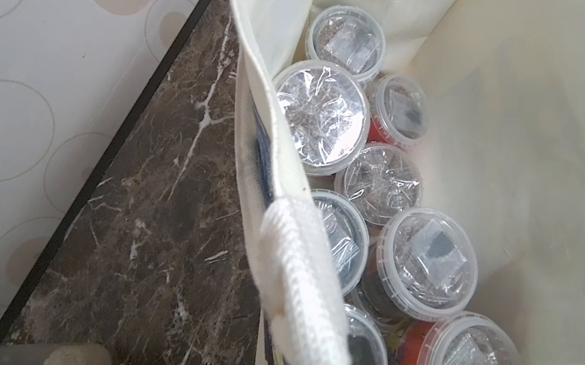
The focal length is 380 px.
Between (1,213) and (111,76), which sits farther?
(111,76)

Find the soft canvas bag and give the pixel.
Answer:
[564,184]

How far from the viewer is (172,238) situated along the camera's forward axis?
45.2cm

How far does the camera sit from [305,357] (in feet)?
0.26

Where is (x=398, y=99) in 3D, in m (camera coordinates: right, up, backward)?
(0.103, 0.075, -0.350)

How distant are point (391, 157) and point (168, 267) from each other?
268 mm

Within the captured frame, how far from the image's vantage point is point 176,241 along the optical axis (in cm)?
44.9

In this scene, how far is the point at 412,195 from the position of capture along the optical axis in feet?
1.08

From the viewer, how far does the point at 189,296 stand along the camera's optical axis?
0.42 meters

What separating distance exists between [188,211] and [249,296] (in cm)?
12.0

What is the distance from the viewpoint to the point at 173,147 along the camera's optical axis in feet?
1.61

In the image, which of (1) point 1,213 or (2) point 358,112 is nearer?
(2) point 358,112

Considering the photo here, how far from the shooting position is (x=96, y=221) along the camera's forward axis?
0.49m

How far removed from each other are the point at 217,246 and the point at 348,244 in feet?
0.67

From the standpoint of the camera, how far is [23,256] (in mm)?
505

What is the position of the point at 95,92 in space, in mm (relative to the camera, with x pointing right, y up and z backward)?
(-248, 111, -512)

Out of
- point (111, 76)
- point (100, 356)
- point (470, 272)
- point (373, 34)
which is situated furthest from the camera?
point (111, 76)

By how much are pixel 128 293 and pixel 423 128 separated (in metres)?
0.35
